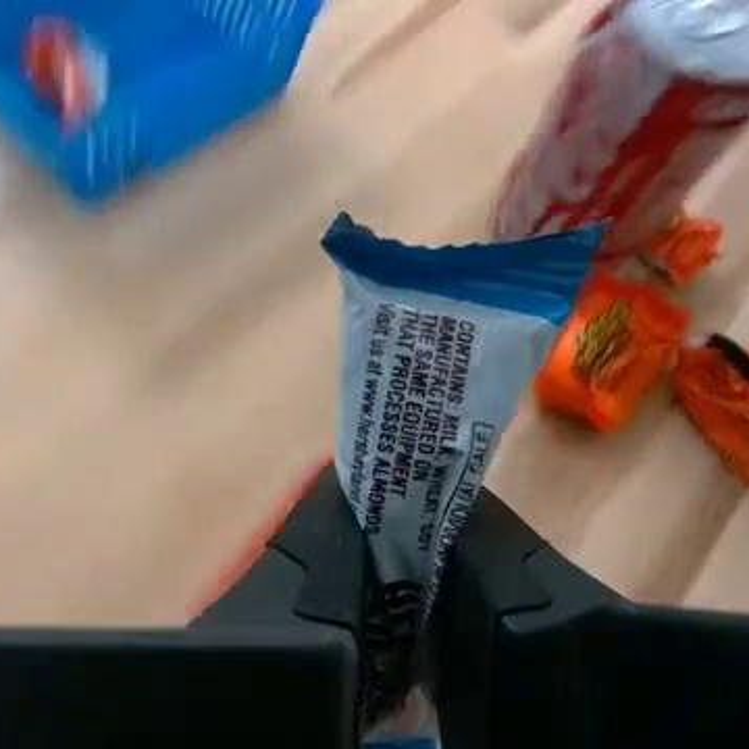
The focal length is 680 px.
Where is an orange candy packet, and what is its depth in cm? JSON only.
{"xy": [616, 344], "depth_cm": 27.8}
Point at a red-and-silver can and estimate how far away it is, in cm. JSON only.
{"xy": [681, 59], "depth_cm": 20.9}
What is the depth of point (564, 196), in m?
0.255
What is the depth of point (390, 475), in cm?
8.0
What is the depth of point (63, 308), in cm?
28.5
